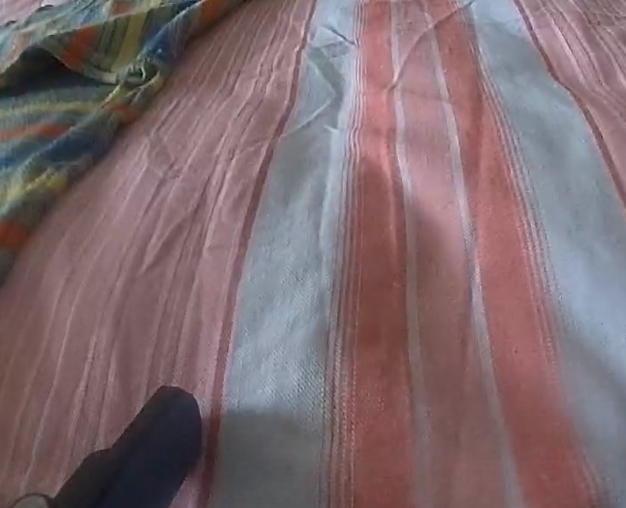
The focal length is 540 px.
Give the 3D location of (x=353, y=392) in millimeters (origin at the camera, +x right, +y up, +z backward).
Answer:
(8, -29, -112)

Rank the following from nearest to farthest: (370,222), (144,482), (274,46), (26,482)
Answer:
1. (144,482)
2. (26,482)
3. (370,222)
4. (274,46)

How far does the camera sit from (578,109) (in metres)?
0.165

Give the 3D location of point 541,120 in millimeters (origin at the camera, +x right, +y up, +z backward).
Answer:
(74, 44, -164)

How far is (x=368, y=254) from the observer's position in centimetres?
13.8

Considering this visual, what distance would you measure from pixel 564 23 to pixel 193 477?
0.765 feet

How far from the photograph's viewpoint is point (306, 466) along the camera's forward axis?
4.02 inches

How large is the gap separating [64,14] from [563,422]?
0.422m

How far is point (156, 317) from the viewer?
0.445 feet

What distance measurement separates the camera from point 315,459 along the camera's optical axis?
103 mm

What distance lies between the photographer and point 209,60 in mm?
244

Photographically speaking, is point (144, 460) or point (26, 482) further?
point (26, 482)

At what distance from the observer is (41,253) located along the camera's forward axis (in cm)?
16.1

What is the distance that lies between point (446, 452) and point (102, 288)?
0.101 meters

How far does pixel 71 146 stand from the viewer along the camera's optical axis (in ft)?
0.649

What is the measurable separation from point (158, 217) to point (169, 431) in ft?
0.269

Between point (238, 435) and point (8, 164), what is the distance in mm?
159

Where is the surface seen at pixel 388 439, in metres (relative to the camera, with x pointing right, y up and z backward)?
(0.014, -0.037, -0.103)

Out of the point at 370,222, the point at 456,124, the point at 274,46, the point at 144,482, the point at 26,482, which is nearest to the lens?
the point at 144,482

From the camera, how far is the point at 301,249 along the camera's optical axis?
14.4cm

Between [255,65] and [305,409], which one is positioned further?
[255,65]

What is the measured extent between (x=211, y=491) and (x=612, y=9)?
0.871 ft
